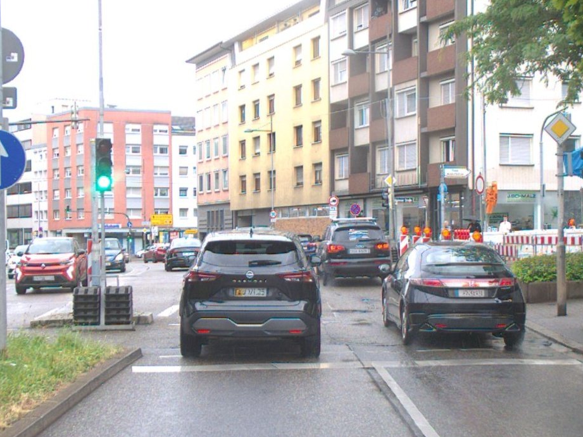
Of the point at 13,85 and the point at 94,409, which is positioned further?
the point at 13,85

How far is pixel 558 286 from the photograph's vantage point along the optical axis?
20902mm

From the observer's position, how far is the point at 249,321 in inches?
485

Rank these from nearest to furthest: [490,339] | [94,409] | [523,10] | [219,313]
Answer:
[94,409], [219,313], [490,339], [523,10]

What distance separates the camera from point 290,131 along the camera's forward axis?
74799mm

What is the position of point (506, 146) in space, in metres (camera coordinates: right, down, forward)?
(11.40, -3.67, 54.75)

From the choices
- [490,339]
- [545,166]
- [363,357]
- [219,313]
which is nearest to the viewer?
[219,313]

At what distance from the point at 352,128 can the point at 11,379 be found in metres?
57.1

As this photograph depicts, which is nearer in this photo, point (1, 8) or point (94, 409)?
point (94, 409)

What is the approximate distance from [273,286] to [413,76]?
46732 mm

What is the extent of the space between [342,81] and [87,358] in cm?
5655

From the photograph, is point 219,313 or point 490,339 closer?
point 219,313

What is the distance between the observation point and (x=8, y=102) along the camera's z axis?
34.9 feet

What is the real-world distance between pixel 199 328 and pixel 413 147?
46.8 metres

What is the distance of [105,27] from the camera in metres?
17.2

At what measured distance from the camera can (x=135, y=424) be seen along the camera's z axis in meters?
8.39

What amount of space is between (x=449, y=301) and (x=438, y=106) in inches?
1649

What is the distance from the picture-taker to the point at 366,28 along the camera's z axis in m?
64.0

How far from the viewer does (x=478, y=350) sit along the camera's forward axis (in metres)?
14.1

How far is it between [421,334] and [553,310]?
558 centimetres

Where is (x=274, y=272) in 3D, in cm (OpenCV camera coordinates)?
(-21, 62, 1238)

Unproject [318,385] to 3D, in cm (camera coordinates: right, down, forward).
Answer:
(29, 168, 1073)

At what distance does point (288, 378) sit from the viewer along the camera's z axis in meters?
11.3
